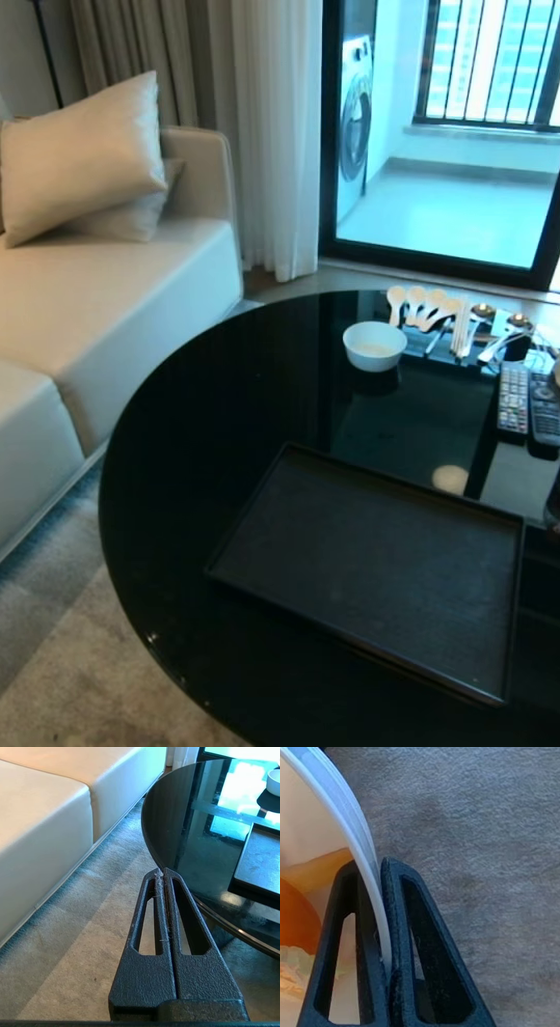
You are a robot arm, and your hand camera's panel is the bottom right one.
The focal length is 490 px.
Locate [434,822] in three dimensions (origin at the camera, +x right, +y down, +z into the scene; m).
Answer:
(0.017, -0.091, 0.707)

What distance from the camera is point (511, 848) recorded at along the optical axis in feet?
2.390

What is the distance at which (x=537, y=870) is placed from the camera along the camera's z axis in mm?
741

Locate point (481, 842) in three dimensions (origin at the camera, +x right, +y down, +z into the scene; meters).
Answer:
(0.085, -0.063, 0.722)

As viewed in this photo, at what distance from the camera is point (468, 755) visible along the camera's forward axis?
0.682 metres

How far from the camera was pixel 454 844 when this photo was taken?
72.3 cm

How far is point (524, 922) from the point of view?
2.507ft

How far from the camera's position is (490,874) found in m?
0.742

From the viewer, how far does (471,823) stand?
707mm

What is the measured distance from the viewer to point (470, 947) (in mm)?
777

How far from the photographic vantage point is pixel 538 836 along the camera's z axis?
0.716 m

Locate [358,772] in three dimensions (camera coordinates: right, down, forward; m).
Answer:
(-0.090, -0.163, 0.690)
